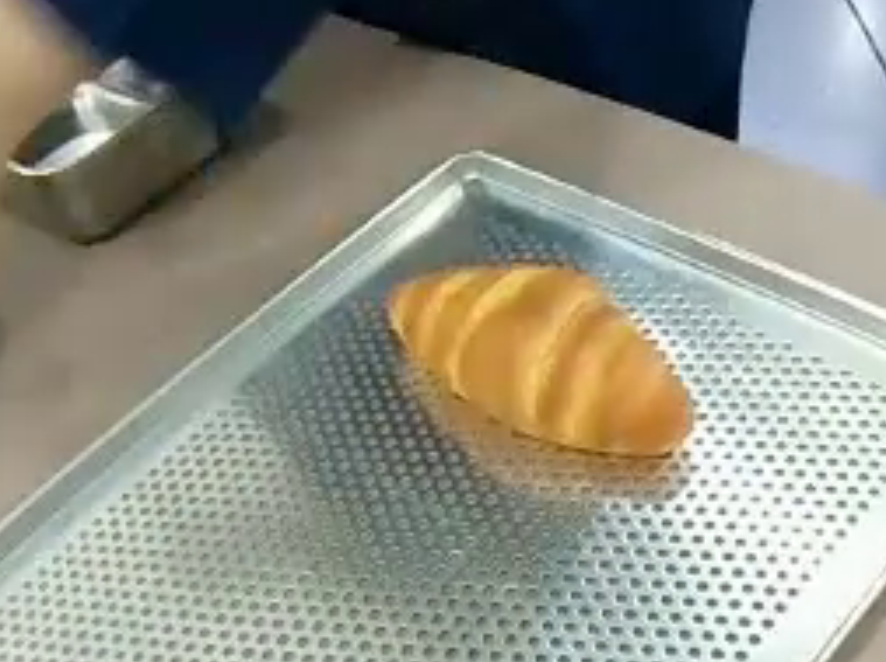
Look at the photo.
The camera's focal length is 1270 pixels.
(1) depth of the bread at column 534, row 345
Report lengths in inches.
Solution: About 18.8 in
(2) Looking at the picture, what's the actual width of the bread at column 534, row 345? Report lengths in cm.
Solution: About 6.7 cm
